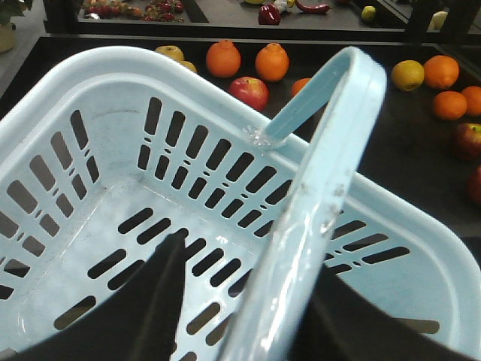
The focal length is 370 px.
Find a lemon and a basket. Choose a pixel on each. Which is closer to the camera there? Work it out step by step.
Lemon: pixel (408, 71), depth ≈ 96.8 cm
Basket: pixel (125, 152), depth ≈ 29.4 cm
Compare the depths: 29.4 < 96.8
Answer: basket
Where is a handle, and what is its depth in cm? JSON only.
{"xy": [276, 296], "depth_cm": 7.8}
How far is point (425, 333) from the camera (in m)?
0.227
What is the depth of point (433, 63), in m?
1.009
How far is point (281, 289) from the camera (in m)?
0.077
